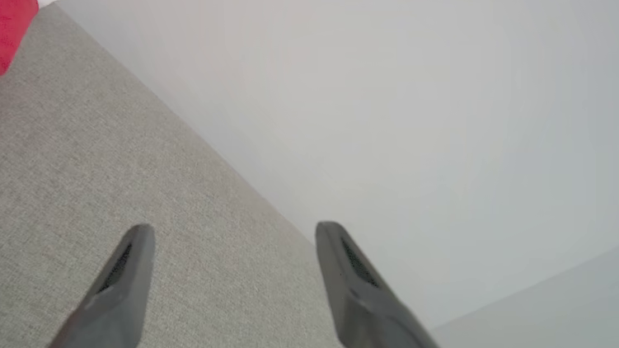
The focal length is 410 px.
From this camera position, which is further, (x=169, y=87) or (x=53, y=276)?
(x=169, y=87)

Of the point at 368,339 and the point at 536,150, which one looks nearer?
the point at 368,339

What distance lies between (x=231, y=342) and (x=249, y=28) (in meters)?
0.399

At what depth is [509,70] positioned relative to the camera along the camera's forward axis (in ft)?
1.952

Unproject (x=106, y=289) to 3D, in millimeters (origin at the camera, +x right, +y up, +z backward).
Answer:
(-42, -24, -79)

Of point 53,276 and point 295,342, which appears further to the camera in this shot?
point 295,342

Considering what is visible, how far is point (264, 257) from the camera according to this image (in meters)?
0.364

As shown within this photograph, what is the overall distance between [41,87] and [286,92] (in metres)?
0.357

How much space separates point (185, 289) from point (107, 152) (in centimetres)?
11.6

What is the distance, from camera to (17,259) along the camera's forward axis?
0.181 metres

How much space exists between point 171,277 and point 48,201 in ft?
0.295

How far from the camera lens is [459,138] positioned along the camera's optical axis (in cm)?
64.7

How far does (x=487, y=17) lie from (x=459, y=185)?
257mm

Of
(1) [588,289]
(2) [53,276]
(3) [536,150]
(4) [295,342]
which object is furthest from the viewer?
(1) [588,289]

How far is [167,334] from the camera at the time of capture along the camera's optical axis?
9.04 inches

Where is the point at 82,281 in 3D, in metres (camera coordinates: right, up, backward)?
(-0.122, -0.059, -0.203)

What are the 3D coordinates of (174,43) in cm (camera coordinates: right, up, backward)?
(-18.0, 17.6, -52.5)

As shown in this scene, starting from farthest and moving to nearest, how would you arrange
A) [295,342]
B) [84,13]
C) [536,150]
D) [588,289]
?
[588,289], [536,150], [84,13], [295,342]

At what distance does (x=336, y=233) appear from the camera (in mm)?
100

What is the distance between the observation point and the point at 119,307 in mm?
75

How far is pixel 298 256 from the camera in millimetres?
420

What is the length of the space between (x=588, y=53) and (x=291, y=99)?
394 mm

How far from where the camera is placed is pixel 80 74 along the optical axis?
310mm
